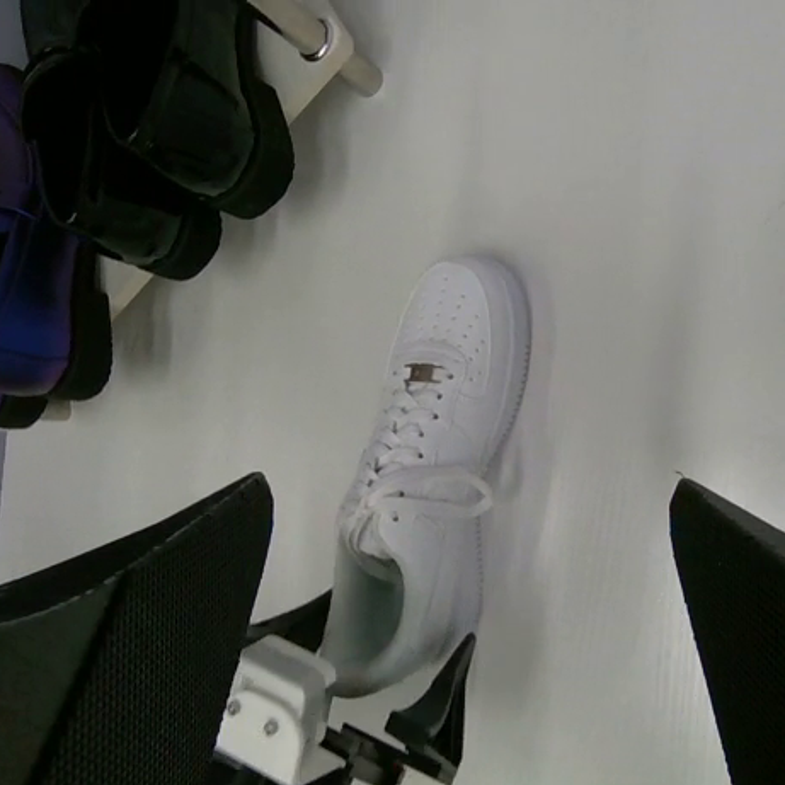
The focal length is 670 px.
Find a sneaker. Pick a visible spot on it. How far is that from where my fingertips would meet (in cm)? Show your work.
Where the fingertips would meet: pixel (468, 488), depth ≈ 14.9 cm
Sneaker: pixel (407, 562), depth ≈ 38.2 cm
Forward = object depth − fingertip depth = 38.2 − 14.9 = 23.3 cm
Right of the fingertips ≈ -3.9 cm
Down from the fingertips ≈ 7.1 cm
Straight-line distance = √(forward² + right² + down²) = √(23.3² + (-3.9)² + 7.1²) = 24.7 cm
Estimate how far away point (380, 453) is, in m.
0.402
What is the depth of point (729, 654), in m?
0.115
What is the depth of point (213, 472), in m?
0.583
